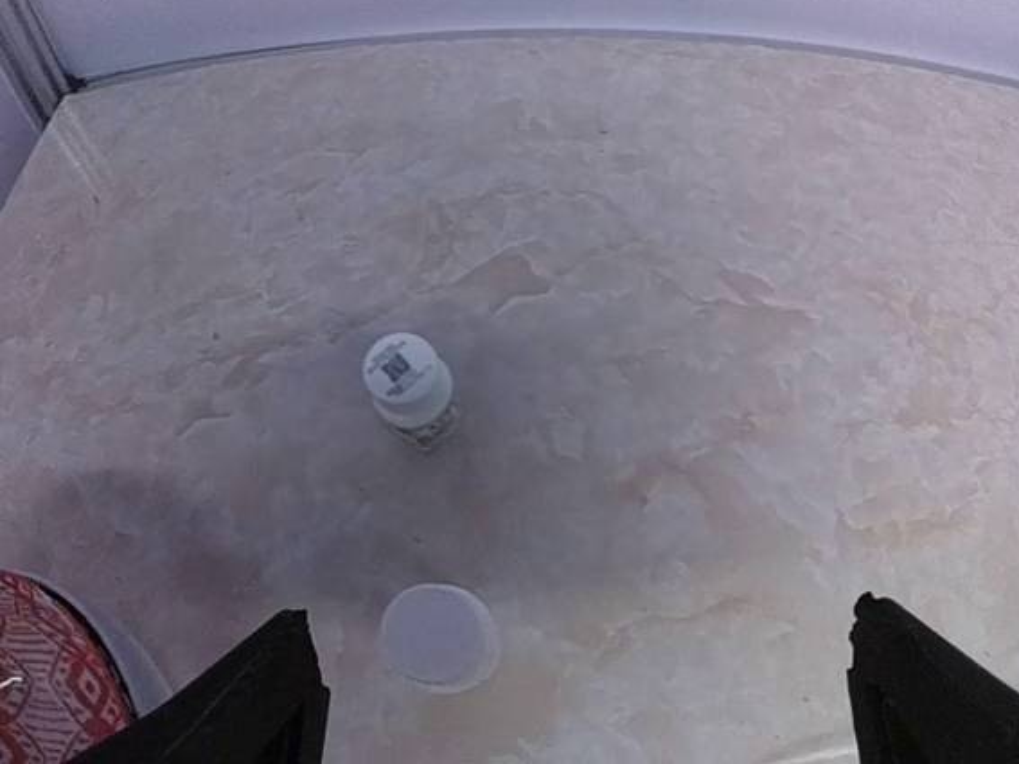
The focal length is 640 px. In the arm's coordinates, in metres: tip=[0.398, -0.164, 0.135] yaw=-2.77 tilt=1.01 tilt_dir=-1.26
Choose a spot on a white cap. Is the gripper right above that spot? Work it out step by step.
White cap: pixel (437, 630)
Spot straight below the gripper: (551, 667)
Error right in the image ≈ -0.033 m
Error up in the image ≈ 0.008 m
Image right, in the arm's axes = (cos(yaw), sin(yaw)) = (cos(-2.77), sin(-2.77)) = (-0.932, -0.363)
Image up, in the arm's axes = (-sin(yaw), cos(yaw)) = (0.363, -0.932)
Move = error right × image right + error up × image up = -0.033 × (-0.932, -0.363) + 0.008 × (0.363, -0.932) = (0.034, 0.005) m
Goal = tip + move = (0.398, -0.164) + (0.034, 0.005) = (0.432, -0.159) m
Distance to move = √(0.034² + 0.005²) = 0.034 m
Lined up (within 0.02 m)? 0.034 ≥ 0.02, so no
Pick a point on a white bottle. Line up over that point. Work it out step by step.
White bottle: pixel (408, 385)
Spot straight below the gripper: (551, 667)
Error right in the image ≈ -0.048 m
Error up in the image ≈ 0.085 m
Image right, in the arm's axes = (cos(yaw), sin(yaw)) = (cos(-2.77), sin(-2.77)) = (-0.932, -0.363)
Image up, in the arm's axes = (-sin(yaw), cos(yaw)) = (0.363, -0.932)
Move = error right × image right + error up × image up = -0.048 × (-0.932, -0.363) + 0.085 × (0.363, -0.932) = (0.076, -0.062) m
Goal = tip + move = (0.398, -0.164) + (0.076, -0.062) = (0.474, -0.226) m
Distance to move = √(0.076² + (-0.062)²) = 0.098 m
Lined up already (within 0.02 m)? 0.098 ≥ 0.02, so no
